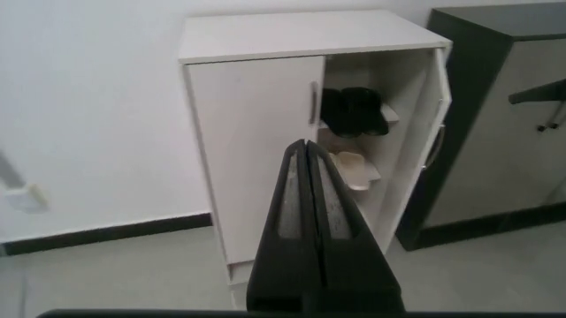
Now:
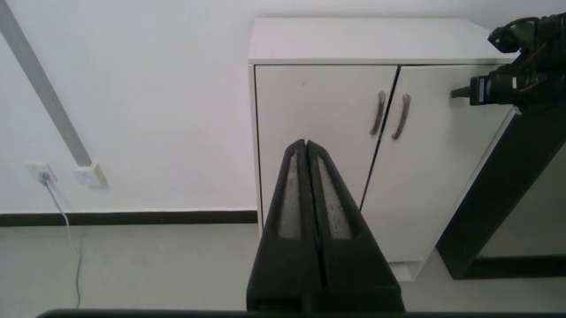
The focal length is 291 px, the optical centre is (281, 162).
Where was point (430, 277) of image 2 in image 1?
[385, 253]
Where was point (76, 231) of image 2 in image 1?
[17, 261]
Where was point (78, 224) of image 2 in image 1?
[18, 253]
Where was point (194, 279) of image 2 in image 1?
[156, 291]
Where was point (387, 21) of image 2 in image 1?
[316, 15]
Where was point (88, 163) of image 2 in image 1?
[21, 185]
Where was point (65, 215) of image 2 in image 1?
[2, 246]
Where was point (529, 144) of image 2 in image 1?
[451, 120]
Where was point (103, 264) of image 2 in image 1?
[53, 291]
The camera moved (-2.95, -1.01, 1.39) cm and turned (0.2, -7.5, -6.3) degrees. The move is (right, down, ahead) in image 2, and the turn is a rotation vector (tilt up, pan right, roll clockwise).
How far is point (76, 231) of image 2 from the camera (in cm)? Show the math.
Match in image 1: (17, 261)
Lens distortion: small
Corrected for the turn = (17, 261) rotated by (-0.2, 7.5, 6.3) degrees = (71, 227)
Disparity in x = 71 - 76 = -5 px, too small to triangulate
Depth ~ 101.9 cm
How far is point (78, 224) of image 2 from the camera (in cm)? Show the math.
Match in image 1: (18, 253)
Lens distortion: small
Corrected for the turn = (18, 253) rotated by (-0.2, 7.5, 6.3) degrees = (73, 220)
Disparity in x = 73 - 78 = -5 px, too small to triangulate
Depth ~ 102.7 cm
